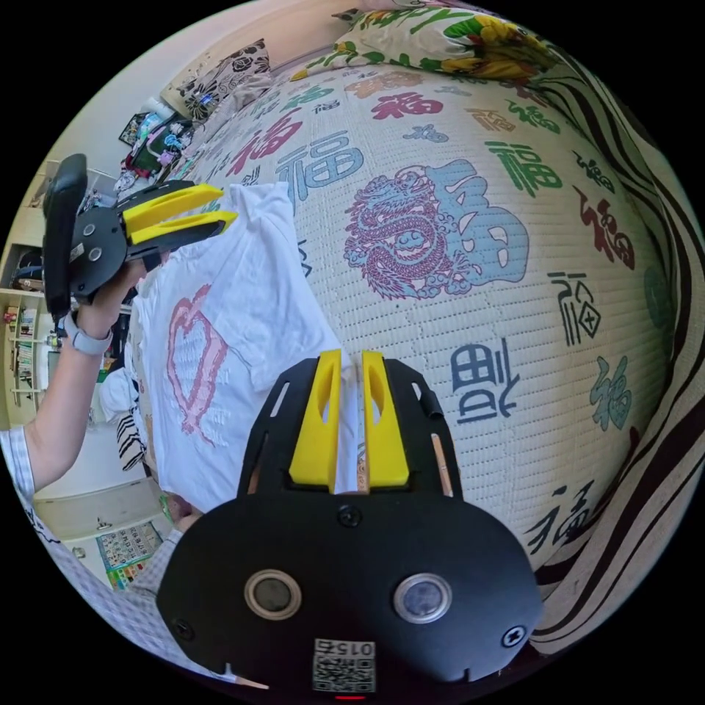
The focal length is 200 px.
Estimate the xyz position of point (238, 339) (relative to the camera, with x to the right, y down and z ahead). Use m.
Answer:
(-0.167, -0.026, 0.270)

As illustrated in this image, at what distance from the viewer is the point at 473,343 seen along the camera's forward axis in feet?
0.562

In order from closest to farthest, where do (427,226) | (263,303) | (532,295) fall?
(532,295)
(427,226)
(263,303)

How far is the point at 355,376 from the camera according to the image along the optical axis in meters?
0.209

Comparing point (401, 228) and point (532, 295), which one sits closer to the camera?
point (532, 295)

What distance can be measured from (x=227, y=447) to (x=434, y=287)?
1.235 feet

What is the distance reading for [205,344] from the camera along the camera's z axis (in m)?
0.299

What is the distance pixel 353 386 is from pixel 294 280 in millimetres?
145

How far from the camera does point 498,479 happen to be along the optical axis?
157 mm

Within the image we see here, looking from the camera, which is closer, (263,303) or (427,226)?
(427,226)

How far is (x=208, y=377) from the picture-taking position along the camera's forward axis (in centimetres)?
29.3

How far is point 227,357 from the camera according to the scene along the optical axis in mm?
278

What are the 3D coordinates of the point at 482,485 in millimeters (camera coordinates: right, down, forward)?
(133, 132, 162)

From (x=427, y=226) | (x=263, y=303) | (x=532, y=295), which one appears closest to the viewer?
(x=532, y=295)

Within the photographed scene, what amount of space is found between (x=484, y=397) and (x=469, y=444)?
48 millimetres

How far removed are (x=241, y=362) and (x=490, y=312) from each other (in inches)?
12.21

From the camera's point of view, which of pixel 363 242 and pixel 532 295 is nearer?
pixel 532 295

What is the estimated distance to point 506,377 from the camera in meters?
0.161

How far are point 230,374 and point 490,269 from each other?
355mm

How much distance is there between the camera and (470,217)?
0.169m

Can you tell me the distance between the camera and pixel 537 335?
0.150 metres

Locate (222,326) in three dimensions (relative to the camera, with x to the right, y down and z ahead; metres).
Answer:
(-0.207, -0.049, 0.284)

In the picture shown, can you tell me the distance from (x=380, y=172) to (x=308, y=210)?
110 mm
